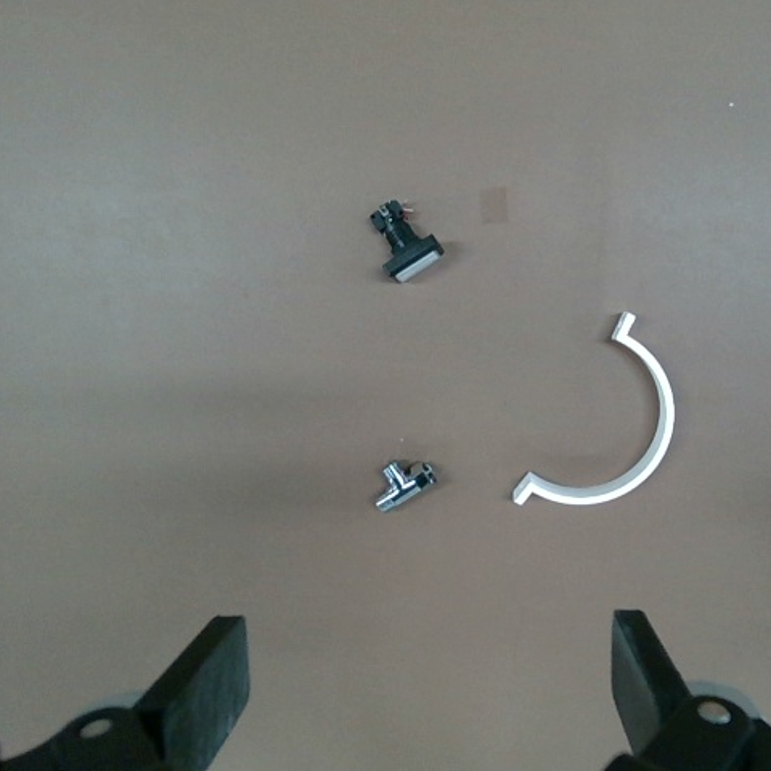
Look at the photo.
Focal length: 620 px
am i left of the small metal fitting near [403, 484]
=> No
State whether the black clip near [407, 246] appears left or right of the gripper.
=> Left
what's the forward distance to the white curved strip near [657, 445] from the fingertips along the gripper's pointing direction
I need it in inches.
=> 15.1 inches
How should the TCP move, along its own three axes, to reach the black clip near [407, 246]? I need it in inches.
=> 1.8 inches left, then 6.0 inches up, then 14.6 inches forward
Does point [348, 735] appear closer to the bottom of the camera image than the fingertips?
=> Yes
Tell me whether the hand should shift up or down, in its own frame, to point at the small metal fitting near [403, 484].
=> Down
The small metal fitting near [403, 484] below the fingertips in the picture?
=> No
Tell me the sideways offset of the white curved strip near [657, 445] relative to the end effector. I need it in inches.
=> 6.8 inches right
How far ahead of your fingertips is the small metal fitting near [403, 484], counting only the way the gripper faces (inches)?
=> 15.4 inches
